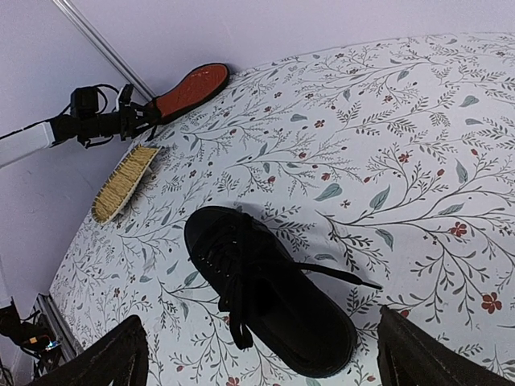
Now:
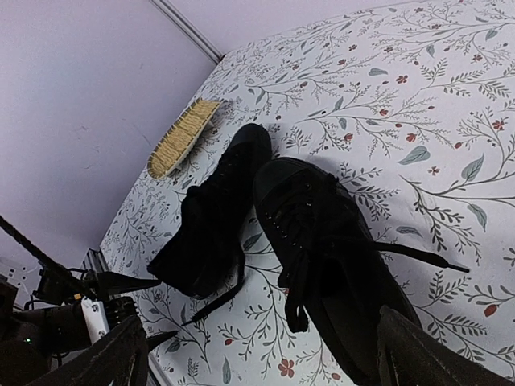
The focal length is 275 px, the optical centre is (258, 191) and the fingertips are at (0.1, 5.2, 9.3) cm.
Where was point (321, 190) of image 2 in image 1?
[241, 229]
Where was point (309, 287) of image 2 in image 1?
[246, 308]
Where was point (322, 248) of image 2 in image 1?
[251, 272]
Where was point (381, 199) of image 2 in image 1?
[300, 232]
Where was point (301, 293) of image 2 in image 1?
[240, 313]
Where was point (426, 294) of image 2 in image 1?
[345, 308]
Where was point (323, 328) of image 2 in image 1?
[267, 338]
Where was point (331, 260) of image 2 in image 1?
[261, 280]
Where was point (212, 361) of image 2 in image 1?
out of view
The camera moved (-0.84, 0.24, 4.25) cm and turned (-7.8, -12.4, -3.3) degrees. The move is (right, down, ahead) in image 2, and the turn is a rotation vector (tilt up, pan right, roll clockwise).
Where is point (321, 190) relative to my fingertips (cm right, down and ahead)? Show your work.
In image 1: (241, 229)
Lens distortion: too large to triangulate
Depth by eye ≈ 24.3 cm
Right of the camera = (x − centre x) × depth ÷ focal length = (321 − 258) × 24.3 ÷ 275 = 5.6 cm
Down from the camera = (y − centre y) × depth ÷ focal length = (190 − 191) × 24.3 ÷ 275 = -0.1 cm
From the fingertips = (right, down, depth) − fingertips = (5.6, -0.1, 24.3) − (0.1, 5.2, 9.3) = (5.5, -5.3, 15.0) cm
Would the fingertips close on that exact spot? no
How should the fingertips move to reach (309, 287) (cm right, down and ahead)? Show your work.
In image 1: (246, 308)
Lens distortion: too large to triangulate
Depth by eye ≈ 17.8 cm
Right of the camera ≈ 3.5 cm
Down from the camera ≈ 6.6 cm
From the fingertips = (right, down, depth) − fingertips = (3.5, 6.6, 17.8) − (0.1, 5.2, 9.3) = (3.4, 1.4, 8.5) cm
Would the fingertips close on that exact spot? no
